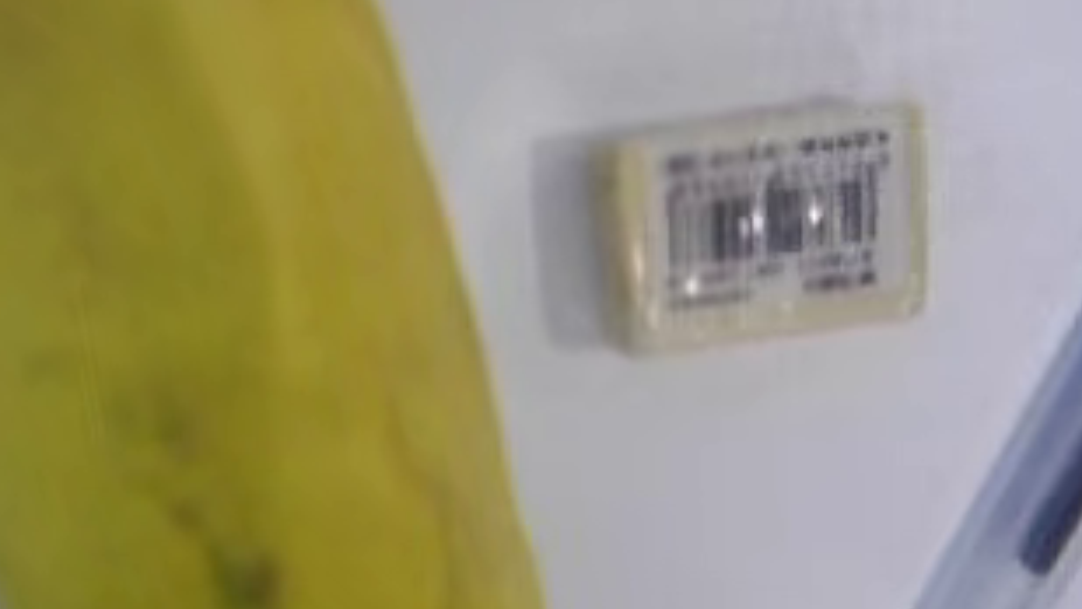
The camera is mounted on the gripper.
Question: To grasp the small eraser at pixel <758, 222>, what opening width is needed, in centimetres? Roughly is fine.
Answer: approximately 3 centimetres

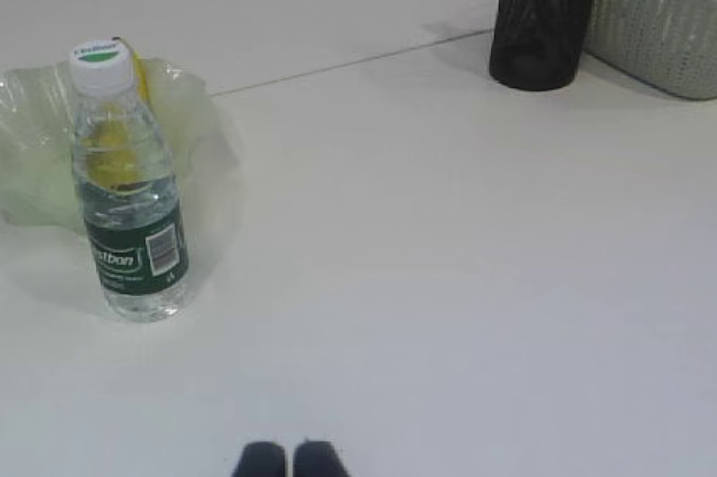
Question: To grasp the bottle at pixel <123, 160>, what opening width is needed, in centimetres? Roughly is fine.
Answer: approximately 5 centimetres

